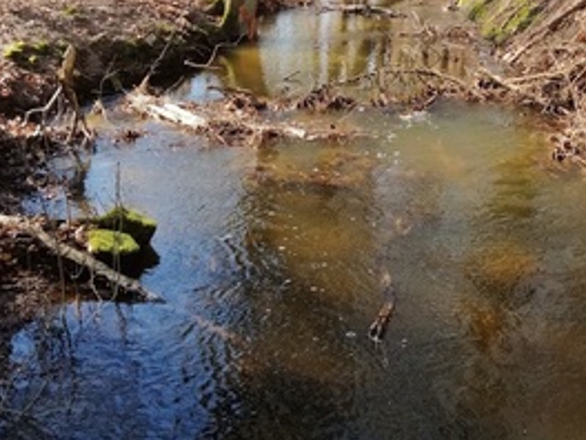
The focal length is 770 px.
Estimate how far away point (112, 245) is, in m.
5.090
